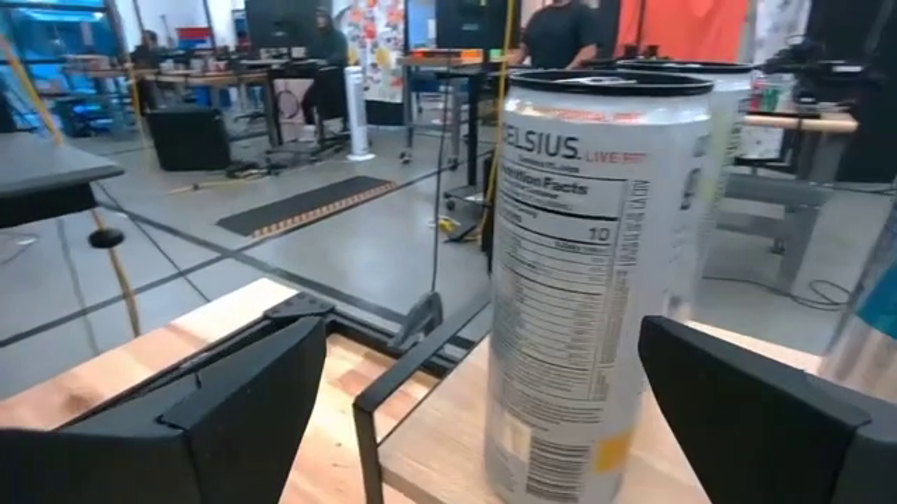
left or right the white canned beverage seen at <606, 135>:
right
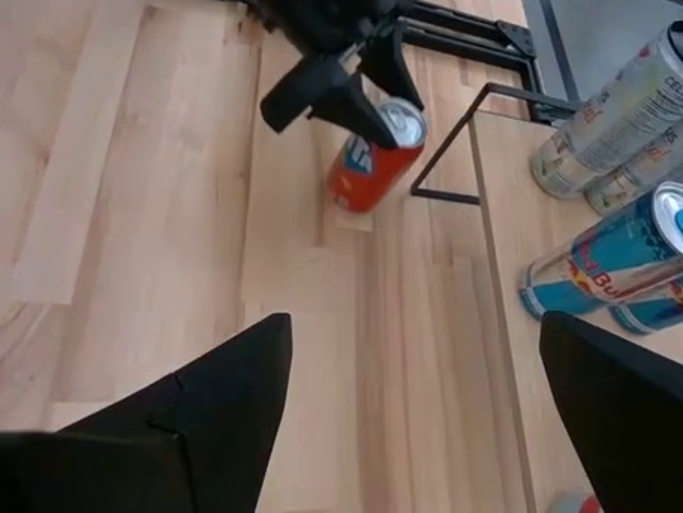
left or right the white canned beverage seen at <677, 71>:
right
